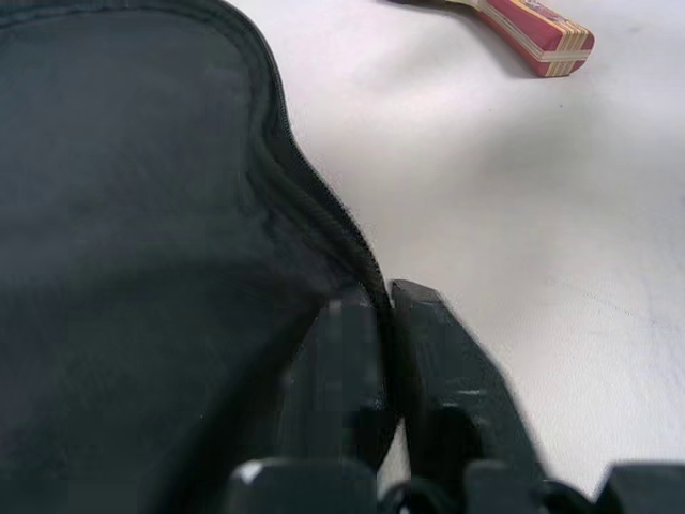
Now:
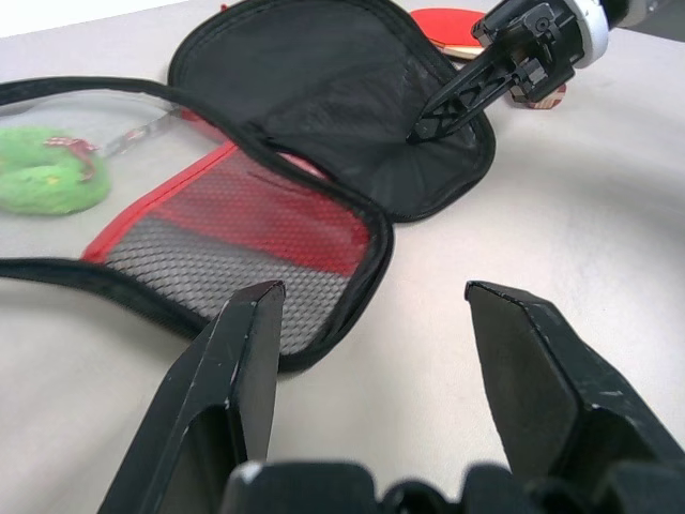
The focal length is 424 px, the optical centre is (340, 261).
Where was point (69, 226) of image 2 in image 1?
out of view
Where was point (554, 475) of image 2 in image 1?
on the gripper
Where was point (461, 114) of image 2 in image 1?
moved
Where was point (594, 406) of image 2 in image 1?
on the gripper
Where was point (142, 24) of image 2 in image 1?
out of view
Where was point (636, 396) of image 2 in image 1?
on the gripper
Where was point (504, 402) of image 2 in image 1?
on the gripper
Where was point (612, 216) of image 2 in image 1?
out of view
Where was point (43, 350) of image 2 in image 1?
out of view
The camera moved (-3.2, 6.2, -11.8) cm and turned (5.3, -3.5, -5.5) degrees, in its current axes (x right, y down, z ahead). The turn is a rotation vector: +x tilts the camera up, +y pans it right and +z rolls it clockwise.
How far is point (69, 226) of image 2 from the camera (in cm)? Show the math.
Same point in image 1: out of view, so can't triangulate
Depth ≈ 21.3 cm
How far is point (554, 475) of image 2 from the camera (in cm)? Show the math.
Same point in image 1: it moves with the camera, so can't triangulate
Depth ≈ 6.7 cm
